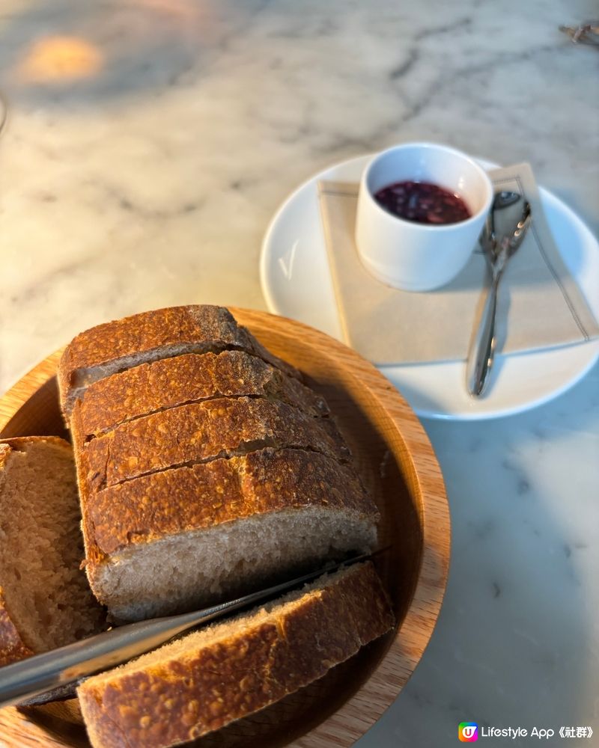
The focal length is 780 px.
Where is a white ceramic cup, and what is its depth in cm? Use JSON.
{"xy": [412, 238], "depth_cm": 37.7}
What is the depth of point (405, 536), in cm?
32.6
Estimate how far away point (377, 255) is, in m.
0.40
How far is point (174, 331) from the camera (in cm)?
31.7
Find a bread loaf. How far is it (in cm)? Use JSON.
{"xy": [202, 464], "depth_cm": 28.6}
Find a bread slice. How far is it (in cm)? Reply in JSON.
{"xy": [221, 529], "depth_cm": 28.1}
